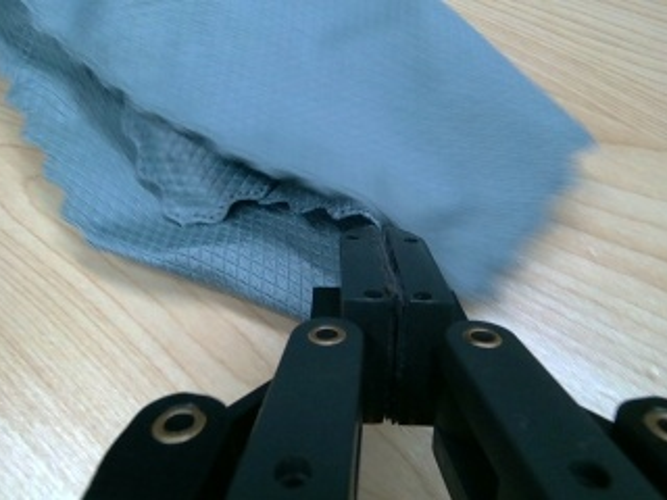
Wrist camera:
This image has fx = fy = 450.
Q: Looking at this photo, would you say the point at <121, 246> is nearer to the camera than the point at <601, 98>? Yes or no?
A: Yes
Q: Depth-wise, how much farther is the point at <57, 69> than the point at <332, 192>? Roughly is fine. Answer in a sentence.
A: That's about 4cm.
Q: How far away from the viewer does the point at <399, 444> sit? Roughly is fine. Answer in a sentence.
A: It's roughly 10cm from the lens.
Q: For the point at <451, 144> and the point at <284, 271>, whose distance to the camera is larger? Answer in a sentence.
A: I'd go with the point at <451, 144>.
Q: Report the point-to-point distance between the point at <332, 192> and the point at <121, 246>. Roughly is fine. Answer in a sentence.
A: That's roughly 5cm.
